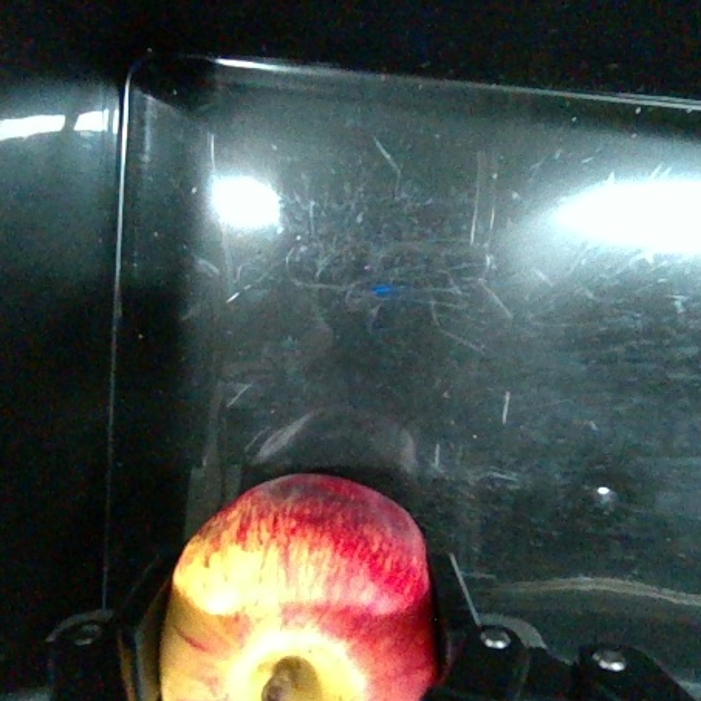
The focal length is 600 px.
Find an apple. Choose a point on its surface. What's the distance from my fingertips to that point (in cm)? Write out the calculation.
Where the fingertips would meet: pixel (306, 604), depth ≈ 16.4 cm
Apple: pixel (299, 641), depth ≈ 12.1 cm
Forward = object depth - fingertip depth = 12.1 - 16.4 = -4.3 cm
Right of the fingertips ≈ 0.1 cm
Down from the fingertips ≈ -0.9 cm
Distance = sqrt(forward^2 + right^2 + down^2) = sqrt((-4.3)^2 + 0.1^2 + (-0.9)^2) = 4.4 cm
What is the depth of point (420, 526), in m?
0.181
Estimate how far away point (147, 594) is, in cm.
13.5
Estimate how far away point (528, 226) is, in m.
0.163
